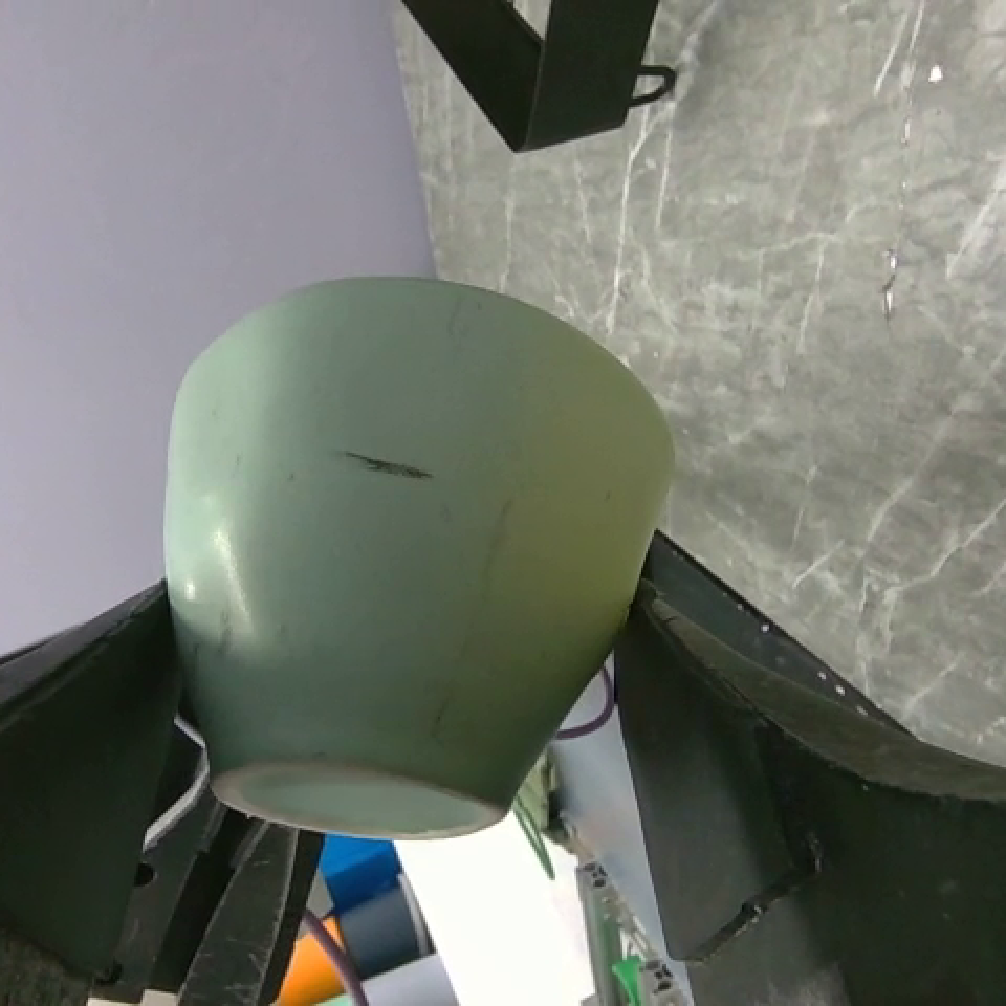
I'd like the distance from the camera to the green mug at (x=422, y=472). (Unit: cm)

That's 10.3 cm.

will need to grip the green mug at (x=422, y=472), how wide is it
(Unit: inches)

2.7 in

